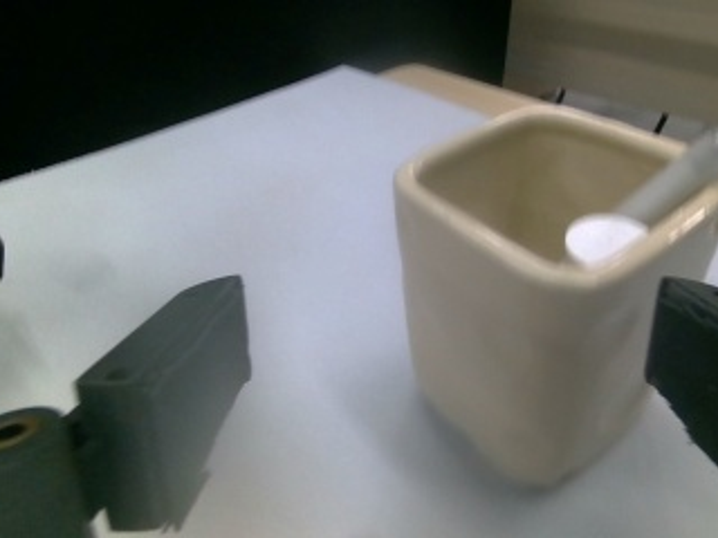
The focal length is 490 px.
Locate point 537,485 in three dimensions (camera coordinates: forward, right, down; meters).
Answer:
(0.176, 0.067, 0.081)

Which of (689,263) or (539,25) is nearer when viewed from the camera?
(689,263)

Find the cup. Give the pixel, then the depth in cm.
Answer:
(512, 337), 12.6 cm

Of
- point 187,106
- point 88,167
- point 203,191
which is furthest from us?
point 187,106

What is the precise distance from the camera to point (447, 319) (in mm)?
151

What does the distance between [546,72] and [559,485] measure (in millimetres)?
1606

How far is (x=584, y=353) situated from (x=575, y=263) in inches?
0.98

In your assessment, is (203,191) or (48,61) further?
(48,61)

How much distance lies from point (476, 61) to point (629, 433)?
1219mm

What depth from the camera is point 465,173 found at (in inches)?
6.75

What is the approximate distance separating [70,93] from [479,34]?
0.937 metres

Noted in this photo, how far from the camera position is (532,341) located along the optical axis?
12.1 centimetres

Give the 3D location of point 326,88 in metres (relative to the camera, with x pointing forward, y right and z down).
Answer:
(0.530, -0.034, -0.195)

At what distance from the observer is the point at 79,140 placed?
2.194 ft

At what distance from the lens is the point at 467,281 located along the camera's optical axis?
0.131 metres

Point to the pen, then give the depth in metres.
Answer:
(689,169), 0.127 metres

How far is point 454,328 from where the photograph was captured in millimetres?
152

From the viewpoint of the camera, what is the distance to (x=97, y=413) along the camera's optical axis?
0.213 ft

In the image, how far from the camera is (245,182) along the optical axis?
15.37 inches
